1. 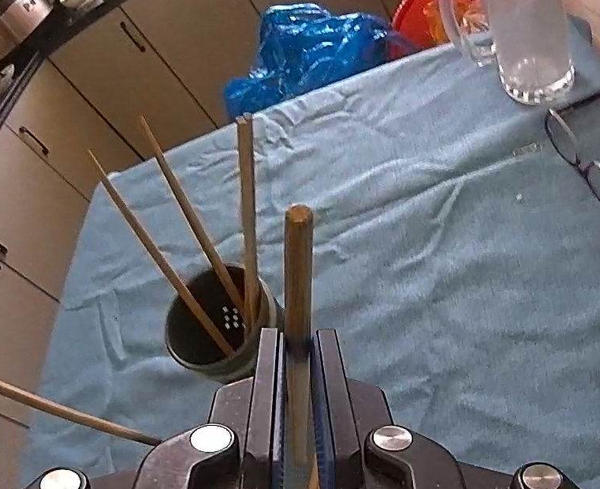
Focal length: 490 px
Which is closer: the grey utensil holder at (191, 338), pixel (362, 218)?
The grey utensil holder at (191, 338).

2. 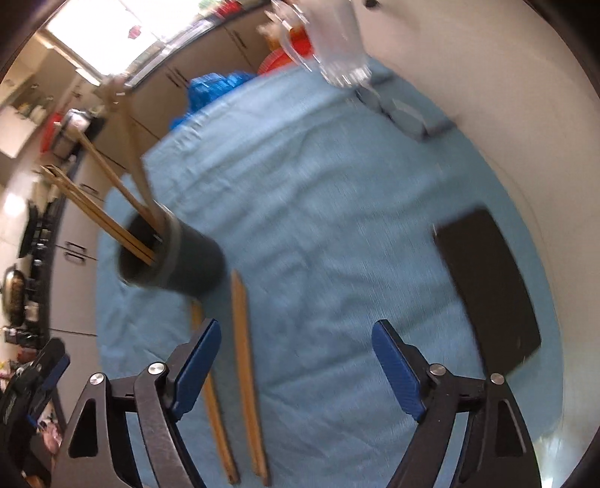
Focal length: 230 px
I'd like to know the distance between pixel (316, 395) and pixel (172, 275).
172mm.

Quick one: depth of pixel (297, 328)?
211mm.

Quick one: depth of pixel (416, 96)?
235mm.

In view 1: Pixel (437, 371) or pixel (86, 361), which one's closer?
Pixel (437, 371).

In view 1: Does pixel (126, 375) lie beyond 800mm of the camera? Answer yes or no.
No.

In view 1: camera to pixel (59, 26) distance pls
1413mm.

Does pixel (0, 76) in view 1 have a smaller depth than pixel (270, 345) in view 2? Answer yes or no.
No.

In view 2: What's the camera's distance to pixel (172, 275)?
187mm.

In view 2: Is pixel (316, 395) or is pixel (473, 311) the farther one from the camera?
Pixel (316, 395).

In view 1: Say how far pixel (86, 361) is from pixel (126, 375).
74mm.

